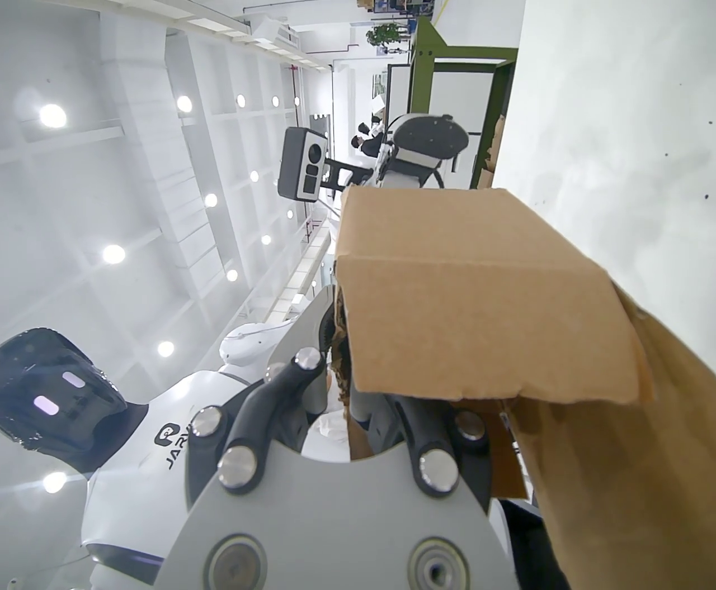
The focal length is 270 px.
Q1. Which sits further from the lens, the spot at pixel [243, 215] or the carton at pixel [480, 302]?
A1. the spot at pixel [243, 215]

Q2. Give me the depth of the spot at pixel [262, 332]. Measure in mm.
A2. 587 millimetres

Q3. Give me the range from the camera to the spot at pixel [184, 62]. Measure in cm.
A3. 365.3 centimetres

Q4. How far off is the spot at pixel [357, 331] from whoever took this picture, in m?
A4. 0.063 metres

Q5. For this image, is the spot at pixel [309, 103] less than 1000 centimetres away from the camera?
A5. yes

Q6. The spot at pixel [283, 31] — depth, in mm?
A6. 4517 millimetres

